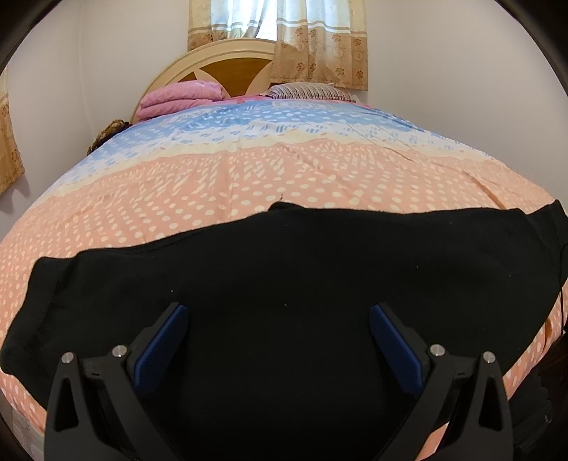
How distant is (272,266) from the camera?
0.119m

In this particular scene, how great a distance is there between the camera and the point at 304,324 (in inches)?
3.93

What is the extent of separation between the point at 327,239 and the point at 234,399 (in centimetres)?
10.1

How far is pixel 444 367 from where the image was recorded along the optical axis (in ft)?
0.159

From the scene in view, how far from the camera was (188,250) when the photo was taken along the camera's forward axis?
13.1 cm

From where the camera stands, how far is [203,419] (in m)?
0.071

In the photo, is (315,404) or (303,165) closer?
(315,404)

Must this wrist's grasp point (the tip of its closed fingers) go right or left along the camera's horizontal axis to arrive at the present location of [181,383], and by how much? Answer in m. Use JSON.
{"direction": "left", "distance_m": 0.046}

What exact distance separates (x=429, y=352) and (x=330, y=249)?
80 mm

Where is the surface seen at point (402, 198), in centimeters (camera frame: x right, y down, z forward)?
(12.5, -4.4, 18.9)

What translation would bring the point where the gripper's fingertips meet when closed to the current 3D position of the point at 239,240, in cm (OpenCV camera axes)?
(-2.3, -3.6, 0.2)

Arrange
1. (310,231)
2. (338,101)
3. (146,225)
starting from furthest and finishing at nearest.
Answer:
(338,101), (146,225), (310,231)

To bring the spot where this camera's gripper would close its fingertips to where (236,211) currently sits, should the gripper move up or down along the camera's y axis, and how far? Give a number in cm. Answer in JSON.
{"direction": "up", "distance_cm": 6.3}

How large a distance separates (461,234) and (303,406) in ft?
0.545

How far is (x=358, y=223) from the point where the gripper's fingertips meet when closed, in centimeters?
7.1

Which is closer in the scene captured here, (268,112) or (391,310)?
(391,310)

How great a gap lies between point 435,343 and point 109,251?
223mm

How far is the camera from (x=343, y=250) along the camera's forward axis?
0.123 meters

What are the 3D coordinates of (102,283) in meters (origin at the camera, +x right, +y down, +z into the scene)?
(-0.121, 0.029, 0.112)

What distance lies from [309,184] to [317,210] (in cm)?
8.8

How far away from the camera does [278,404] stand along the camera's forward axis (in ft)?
0.251

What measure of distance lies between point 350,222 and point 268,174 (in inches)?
6.00

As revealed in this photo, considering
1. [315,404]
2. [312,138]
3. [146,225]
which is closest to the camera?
[315,404]

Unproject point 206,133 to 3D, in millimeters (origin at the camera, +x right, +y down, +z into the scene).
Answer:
(-174, -267, 466)

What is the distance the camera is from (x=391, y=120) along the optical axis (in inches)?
27.96

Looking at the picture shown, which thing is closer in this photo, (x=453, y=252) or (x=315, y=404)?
(x=315, y=404)

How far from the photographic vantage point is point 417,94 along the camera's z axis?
4.436ft
